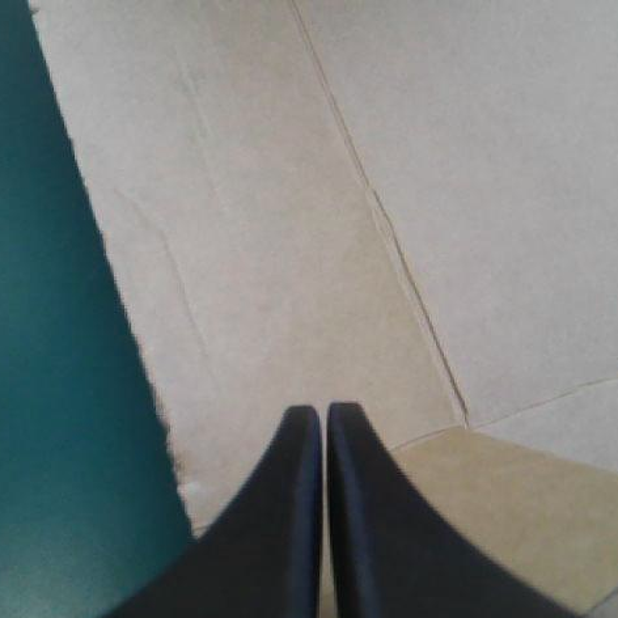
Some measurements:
> from the fingertips, is the board at 299,197 under 8.4cm away
Nope
